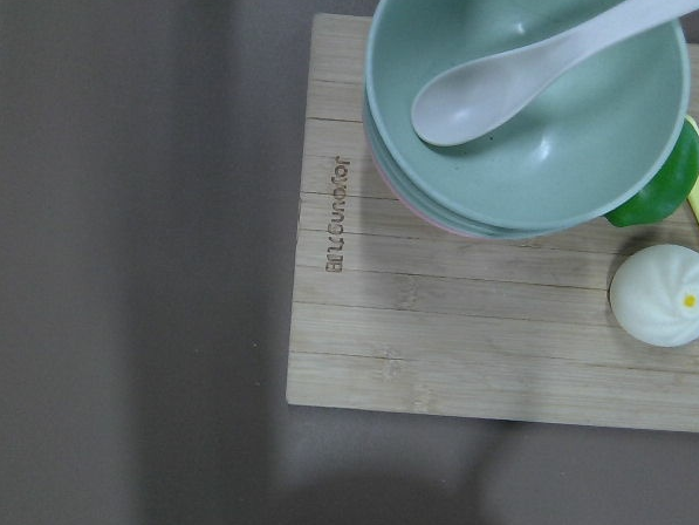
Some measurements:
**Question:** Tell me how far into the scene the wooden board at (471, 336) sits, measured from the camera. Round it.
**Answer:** Looks like 0.33 m.

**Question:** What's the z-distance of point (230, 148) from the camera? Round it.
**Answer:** Looks like 0.34 m.

